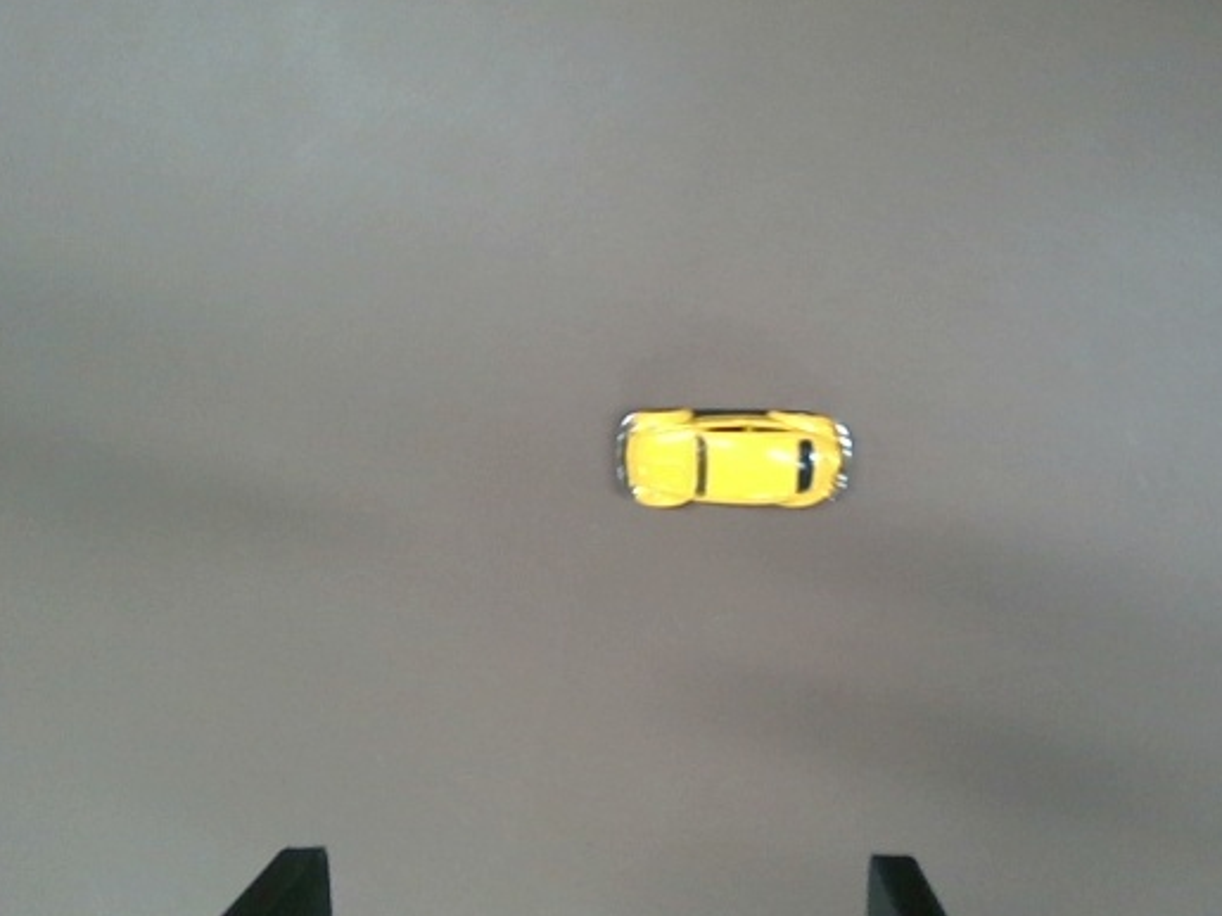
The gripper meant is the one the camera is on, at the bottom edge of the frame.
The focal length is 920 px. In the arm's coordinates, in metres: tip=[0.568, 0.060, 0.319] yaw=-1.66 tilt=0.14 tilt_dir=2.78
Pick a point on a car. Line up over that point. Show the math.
Car: pixel (786, 459)
Where the gripper would land: (663, 509)
Offset right in the image: about 0.059 m
Offset up in the image: about 0.027 m
Image right, in the arm's axes = (cos(yaw), sin(yaw)) = (cos(-1.66), sin(-1.66)) = (-0.089, -0.996)
Image up, in the arm's axes = (-sin(yaw), cos(yaw)) = (0.996, -0.089)
Move = offset right * image right + offset up * image up = 0.059 * (-0.089, -0.996) + 0.027 * (0.996, -0.089) = (0.022, -0.061) m
New position = tip + move = (0.568, 0.060) + (0.022, -0.061) = (0.590, -0.001) m
Length of the move = sqrt(0.022^2 + (-0.061)^2) = 0.065 m
Lined up already (within 0.02 m)? 0.065 >= 0.02, so no
